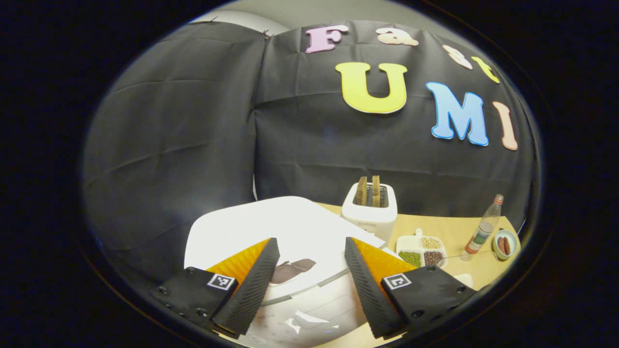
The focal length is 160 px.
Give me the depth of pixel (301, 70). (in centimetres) ~64.4 cm.
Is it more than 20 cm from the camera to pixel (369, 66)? Yep.
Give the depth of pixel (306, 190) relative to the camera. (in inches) ~32.9 in.
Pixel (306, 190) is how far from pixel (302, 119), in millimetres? ~427 mm.
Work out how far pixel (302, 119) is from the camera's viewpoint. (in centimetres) ~72.7 cm.
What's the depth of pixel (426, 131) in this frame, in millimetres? ~501 mm.
